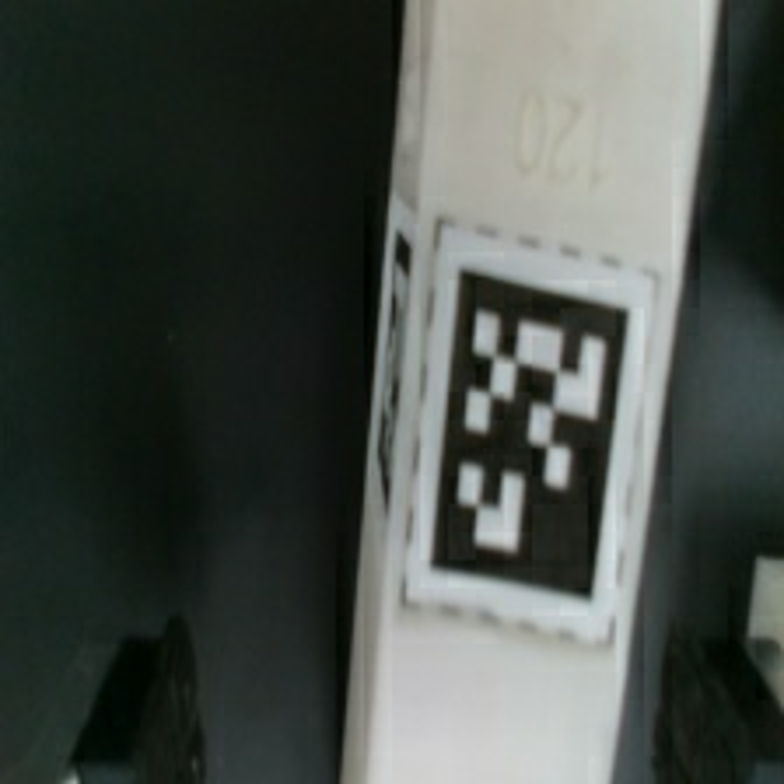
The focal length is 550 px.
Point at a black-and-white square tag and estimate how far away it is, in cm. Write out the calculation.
Position in the image: (537, 358)
Edges: (425, 422), (630, 444)
Size in pixels = √((630 − 425)² + (444 − 422)²) = 206 px
Real size ≈ 2.4 cm
Distance = focal length × real size / size in pixels = 550 × 2.4 / 206 = 6.4 cm
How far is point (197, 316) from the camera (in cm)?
8.6
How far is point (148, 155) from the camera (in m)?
0.082
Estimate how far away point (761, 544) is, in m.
0.101
